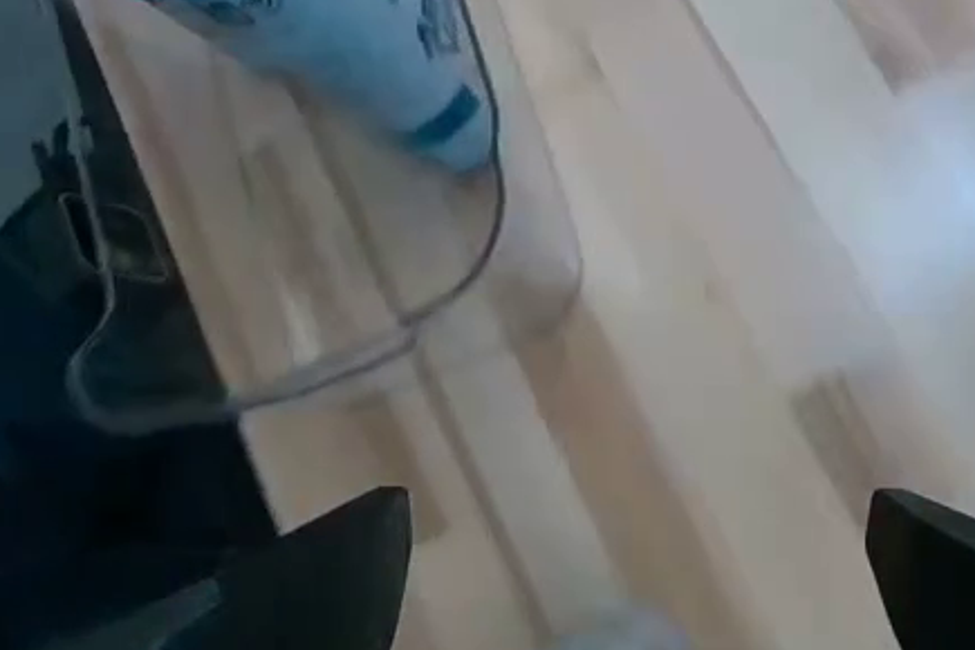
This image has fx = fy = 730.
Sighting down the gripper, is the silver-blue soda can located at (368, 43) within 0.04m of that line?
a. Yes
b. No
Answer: b. No
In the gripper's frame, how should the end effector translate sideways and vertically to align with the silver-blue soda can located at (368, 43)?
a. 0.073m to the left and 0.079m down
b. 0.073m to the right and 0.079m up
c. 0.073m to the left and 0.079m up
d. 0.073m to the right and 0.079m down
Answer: c. 0.073m to the left and 0.079m up
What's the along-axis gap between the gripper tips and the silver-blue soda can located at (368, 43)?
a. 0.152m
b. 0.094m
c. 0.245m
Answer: a. 0.152m
